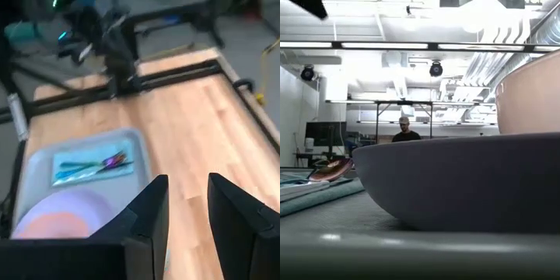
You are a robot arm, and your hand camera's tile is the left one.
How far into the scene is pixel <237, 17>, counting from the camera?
298 cm.
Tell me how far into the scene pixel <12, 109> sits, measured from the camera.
89 cm.
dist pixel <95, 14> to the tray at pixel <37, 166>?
47 cm.
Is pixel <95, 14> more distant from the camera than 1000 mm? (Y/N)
N.
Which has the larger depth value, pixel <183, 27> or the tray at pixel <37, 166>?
Pixel <183, 27>.
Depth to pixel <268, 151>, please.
67 cm.
